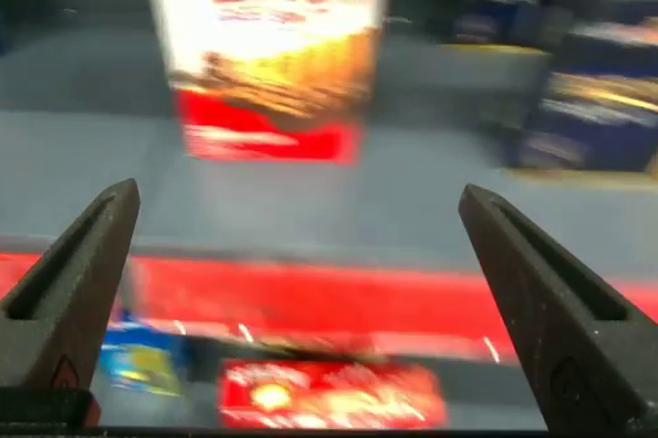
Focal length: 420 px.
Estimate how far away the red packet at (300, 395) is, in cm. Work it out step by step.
True size: about 24.6 cm
Edge pixels: (217, 395), (440, 395)
Apparent size = 440 - 217 = 223 px
Depth = focal length * true size / apparent size = 420 * 24.6 / 223 = 46.3 cm
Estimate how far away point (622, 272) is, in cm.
20.7
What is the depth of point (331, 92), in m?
0.237
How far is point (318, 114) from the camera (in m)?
0.247
